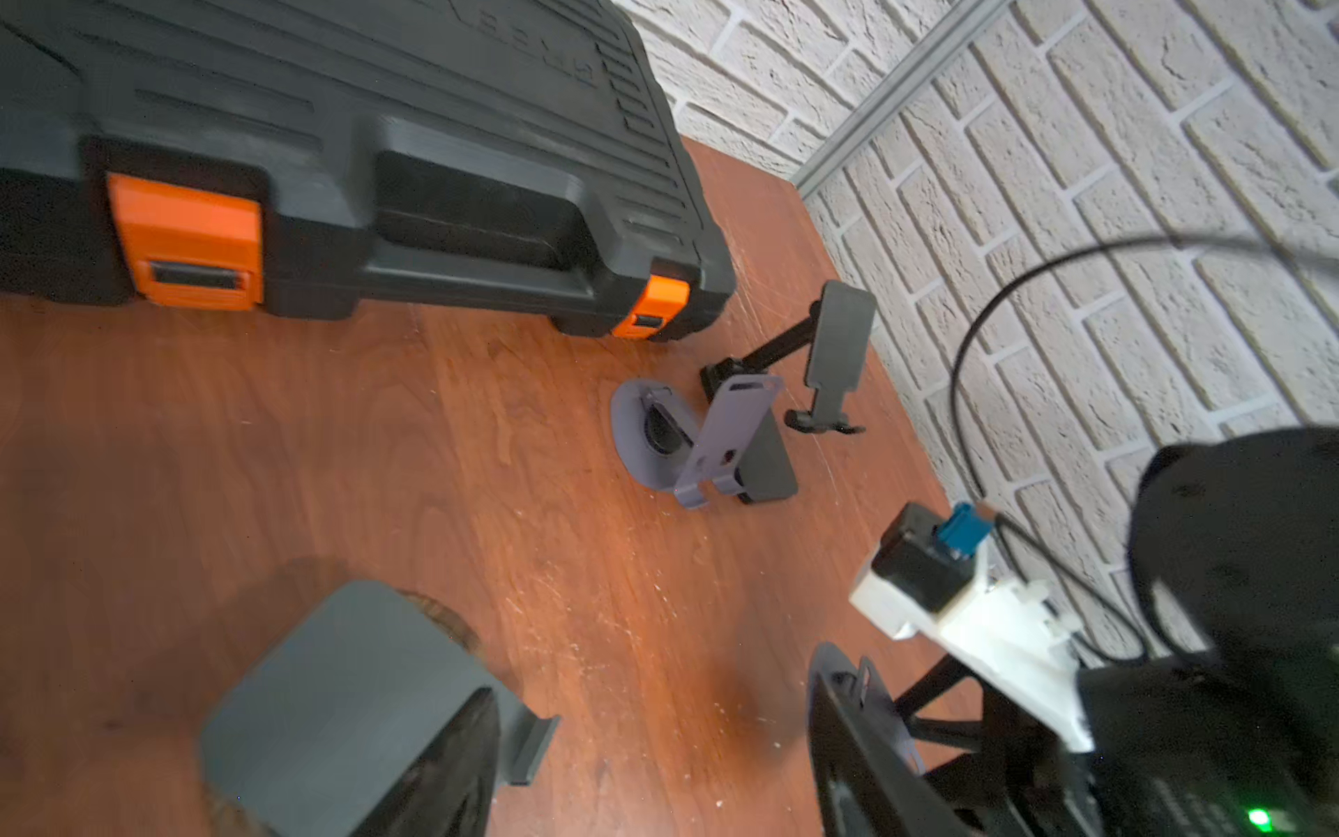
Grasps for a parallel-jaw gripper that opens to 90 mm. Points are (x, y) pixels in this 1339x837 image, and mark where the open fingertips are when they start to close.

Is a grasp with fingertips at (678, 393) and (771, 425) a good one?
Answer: Yes

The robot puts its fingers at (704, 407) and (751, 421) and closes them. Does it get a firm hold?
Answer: No

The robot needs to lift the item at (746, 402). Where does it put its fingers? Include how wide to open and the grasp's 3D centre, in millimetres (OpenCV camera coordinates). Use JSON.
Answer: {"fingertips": [[676, 400], [773, 426]], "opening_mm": 83, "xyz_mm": [43, -10, 291]}

